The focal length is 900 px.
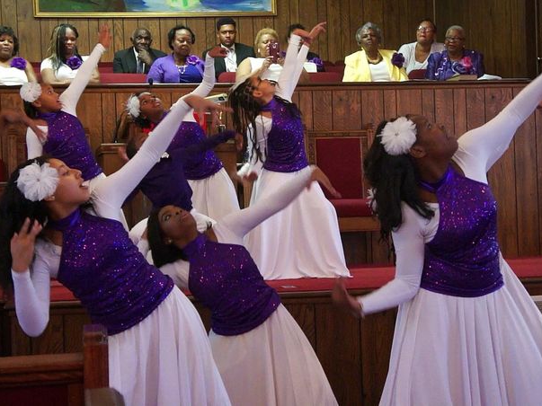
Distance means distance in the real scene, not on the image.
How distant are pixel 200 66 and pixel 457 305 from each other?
557 cm

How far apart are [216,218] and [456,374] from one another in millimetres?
3126

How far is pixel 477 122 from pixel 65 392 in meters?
6.51

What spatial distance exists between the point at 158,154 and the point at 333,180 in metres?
4.53

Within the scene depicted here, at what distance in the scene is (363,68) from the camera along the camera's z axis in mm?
8757

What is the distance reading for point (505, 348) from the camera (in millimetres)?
3171

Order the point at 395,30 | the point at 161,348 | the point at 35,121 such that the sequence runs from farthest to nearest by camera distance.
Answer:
the point at 395,30, the point at 35,121, the point at 161,348

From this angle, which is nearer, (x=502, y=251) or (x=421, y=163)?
(x=421, y=163)

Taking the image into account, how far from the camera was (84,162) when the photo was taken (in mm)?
5650

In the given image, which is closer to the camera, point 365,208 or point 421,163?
point 421,163

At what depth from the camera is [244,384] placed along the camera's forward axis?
12.2ft

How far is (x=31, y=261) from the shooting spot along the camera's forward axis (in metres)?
3.04

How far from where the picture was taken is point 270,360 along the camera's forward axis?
3727mm

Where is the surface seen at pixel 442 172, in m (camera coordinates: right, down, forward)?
(0.61, -0.11, 3.22)

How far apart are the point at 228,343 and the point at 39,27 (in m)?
7.99

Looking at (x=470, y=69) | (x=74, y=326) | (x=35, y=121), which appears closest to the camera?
(x=74, y=326)

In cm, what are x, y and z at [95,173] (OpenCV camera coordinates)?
(-112, -19, 571)

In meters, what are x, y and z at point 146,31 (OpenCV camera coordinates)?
(-1.25, -1.71, 8.93)

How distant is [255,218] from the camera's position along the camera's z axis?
3.62 metres

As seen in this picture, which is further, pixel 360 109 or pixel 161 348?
pixel 360 109

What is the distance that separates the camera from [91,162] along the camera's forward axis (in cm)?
571

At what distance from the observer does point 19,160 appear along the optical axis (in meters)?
7.30

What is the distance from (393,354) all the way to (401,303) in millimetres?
213
